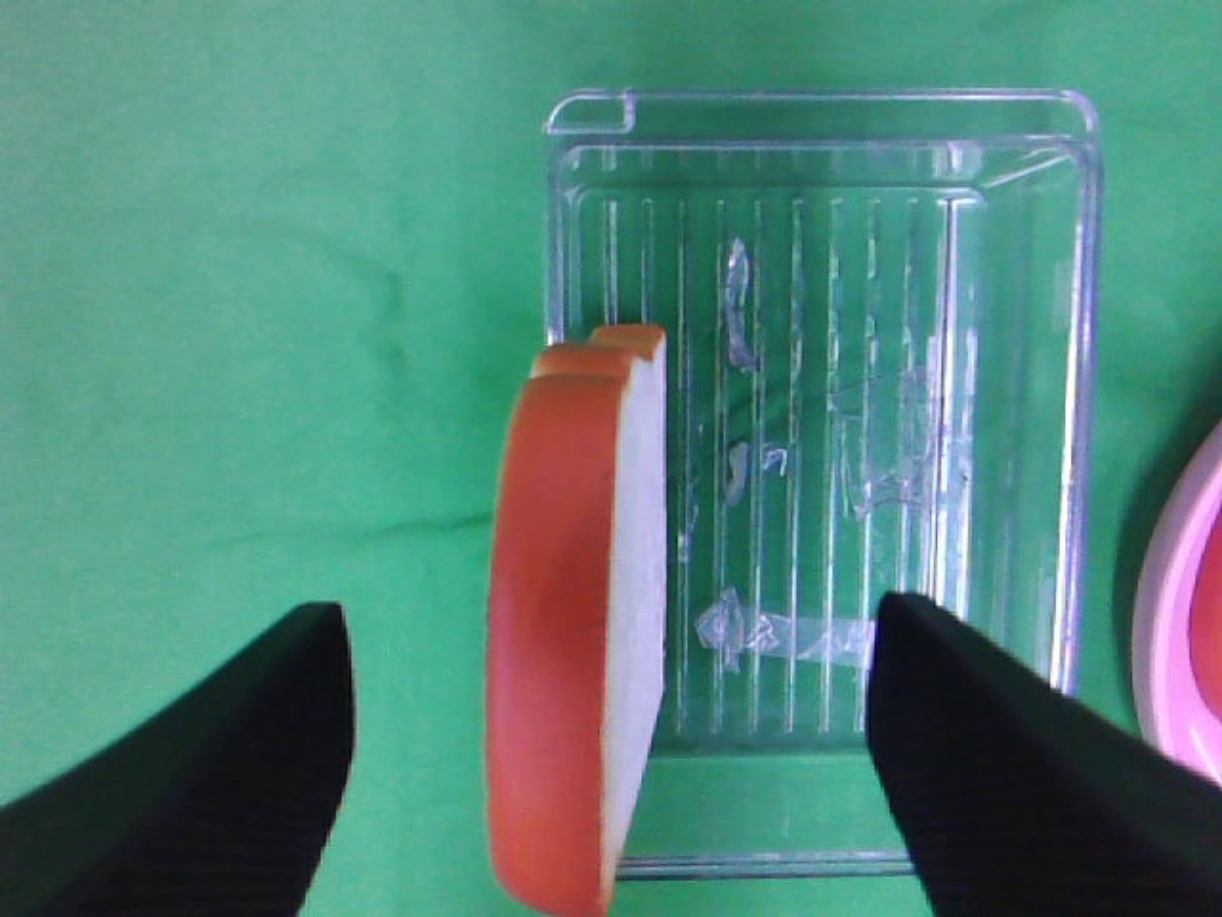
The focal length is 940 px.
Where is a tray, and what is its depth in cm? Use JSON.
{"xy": [860, 285], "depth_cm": 27.7}
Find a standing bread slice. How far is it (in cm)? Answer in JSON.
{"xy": [552, 631], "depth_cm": 14.5}
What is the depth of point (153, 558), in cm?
27.8
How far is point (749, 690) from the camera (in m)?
0.291
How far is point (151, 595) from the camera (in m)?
0.279
